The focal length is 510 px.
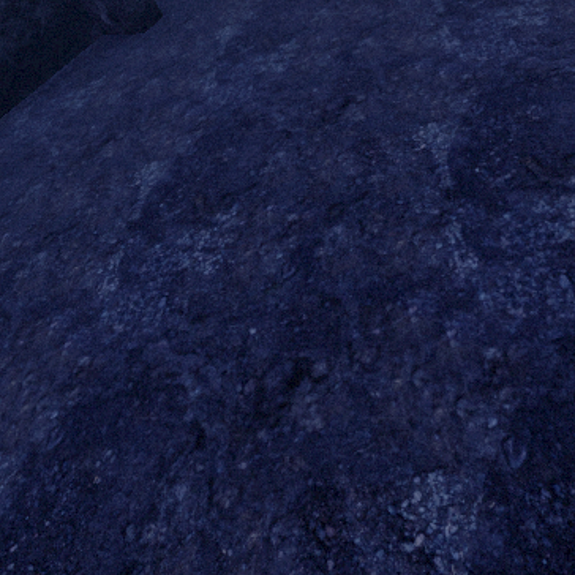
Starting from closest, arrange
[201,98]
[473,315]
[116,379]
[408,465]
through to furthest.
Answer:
[408,465] → [473,315] → [116,379] → [201,98]

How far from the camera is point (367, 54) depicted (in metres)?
6.06

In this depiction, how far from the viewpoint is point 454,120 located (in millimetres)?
4801

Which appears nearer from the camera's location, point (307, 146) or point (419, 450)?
point (419, 450)

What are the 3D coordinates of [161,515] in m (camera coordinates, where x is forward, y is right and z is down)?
(3.64, -0.77, 1.41)

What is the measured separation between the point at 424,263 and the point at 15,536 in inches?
135

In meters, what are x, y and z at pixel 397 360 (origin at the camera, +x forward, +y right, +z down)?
(3.62, 0.79, 0.49)

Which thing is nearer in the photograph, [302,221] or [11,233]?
[302,221]

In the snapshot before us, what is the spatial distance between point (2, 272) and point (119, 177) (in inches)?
61.9

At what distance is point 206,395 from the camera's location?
4030 mm

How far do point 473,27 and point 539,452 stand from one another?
5.01 metres

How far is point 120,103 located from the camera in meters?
7.42

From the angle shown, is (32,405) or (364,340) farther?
(32,405)

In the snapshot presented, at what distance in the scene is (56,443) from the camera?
428 cm

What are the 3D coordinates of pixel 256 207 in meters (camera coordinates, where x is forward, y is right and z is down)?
(5.06, -0.29, -0.82)

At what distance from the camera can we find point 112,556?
3617 mm

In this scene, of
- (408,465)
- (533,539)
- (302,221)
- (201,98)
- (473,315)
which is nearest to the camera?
(533,539)

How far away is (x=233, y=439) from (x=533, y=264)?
2.49m

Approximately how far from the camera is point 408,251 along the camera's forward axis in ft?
13.4

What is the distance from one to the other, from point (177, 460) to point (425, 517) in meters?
1.71

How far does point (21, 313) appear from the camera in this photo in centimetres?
532

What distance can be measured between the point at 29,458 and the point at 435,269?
338cm

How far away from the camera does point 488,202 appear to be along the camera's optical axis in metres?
4.08
